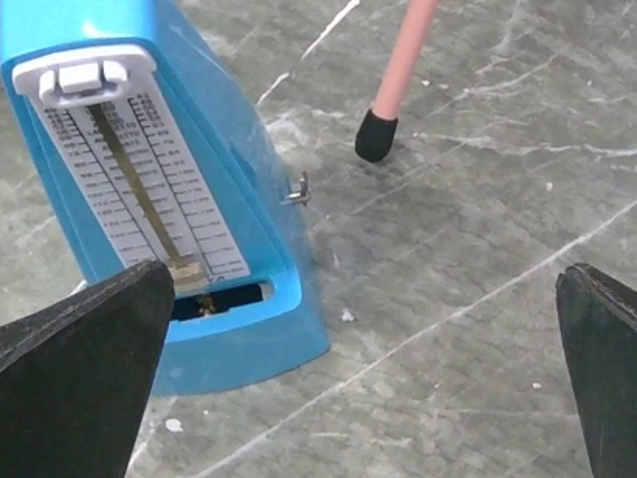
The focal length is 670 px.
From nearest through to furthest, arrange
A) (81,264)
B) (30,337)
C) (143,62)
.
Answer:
1. (30,337)
2. (143,62)
3. (81,264)

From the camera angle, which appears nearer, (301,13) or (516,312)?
(516,312)

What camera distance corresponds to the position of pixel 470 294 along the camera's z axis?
339mm

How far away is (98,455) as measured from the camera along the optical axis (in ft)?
0.397

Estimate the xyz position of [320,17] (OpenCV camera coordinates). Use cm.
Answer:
(0.1, -13.6, 40.8)

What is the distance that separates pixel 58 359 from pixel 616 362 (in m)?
0.088

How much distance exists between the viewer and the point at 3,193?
1.233ft

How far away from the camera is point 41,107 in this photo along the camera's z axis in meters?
0.174

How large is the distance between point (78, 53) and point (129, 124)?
25mm

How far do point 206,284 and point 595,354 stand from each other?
6.50 inches

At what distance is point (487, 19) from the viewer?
1.314 feet

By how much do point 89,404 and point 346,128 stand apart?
28.1cm

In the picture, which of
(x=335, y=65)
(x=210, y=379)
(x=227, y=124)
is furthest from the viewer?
(x=335, y=65)

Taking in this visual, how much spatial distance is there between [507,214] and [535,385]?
0.090 m

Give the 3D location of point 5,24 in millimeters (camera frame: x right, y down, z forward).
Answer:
(-76, -53, 169)

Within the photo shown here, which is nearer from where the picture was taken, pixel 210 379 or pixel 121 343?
pixel 121 343

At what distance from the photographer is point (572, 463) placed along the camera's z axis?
1.008 feet

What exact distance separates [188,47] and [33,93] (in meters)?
0.042

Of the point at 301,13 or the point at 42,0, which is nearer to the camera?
the point at 42,0

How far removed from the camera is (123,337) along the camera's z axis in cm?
13.1

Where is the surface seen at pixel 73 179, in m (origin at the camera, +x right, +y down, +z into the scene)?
(-0.071, -0.018, 0.203)

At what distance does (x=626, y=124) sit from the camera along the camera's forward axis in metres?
0.369

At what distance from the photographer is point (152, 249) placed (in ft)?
0.790
